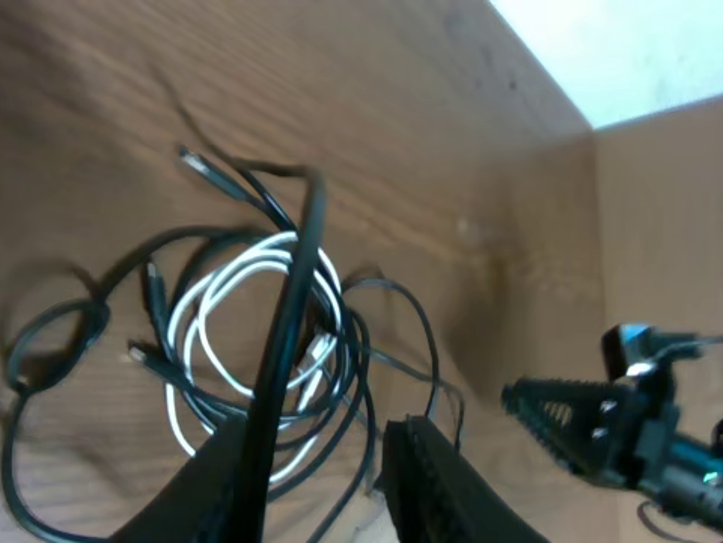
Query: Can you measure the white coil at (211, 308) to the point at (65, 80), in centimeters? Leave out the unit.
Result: 13
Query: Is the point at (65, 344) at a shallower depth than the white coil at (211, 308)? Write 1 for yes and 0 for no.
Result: 1
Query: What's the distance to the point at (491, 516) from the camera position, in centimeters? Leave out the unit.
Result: 6
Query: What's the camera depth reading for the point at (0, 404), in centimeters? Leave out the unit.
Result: 19
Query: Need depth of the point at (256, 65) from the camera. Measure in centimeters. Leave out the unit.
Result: 31
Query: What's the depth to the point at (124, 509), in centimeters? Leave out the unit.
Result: 22
